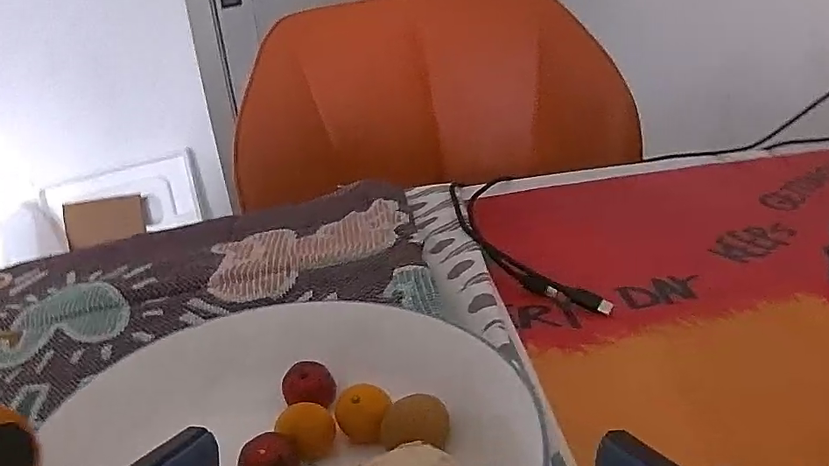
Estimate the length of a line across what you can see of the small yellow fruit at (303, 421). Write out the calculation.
True size ≈ 2.4 cm
Endpoints: (289, 406), (330, 450)
Size in the image = √((330 - 289)² + (450 - 406)²) = 60 px
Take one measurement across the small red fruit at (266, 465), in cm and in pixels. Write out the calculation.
True size ≈ 2.3 cm
Endpoints: (238, 465), (300, 465)
Size in the image = 300 - 238 = 62 px
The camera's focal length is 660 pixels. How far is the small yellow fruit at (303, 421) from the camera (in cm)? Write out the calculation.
Distance from the camera = focal length · true size / size in the image = 660 · 2.4 / 60 = 26.4 cm
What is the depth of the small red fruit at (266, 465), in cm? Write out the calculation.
Distance from the camera = focal length · true size / size in the image = 660 · 2.3 / 62 = 24.5 cm
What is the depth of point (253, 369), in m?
0.296
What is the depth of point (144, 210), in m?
1.675
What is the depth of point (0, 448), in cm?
13.6
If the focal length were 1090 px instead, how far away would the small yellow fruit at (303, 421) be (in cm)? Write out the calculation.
Distance from the camera = focal length · true size / size in the image = 1090 · 2.4 / 60 = 43.6 cm
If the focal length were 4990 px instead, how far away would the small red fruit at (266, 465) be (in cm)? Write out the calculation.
Distance from the camera = focal length · true size / size in the image = 4990 · 2.3 / 62 = 185.1 cm
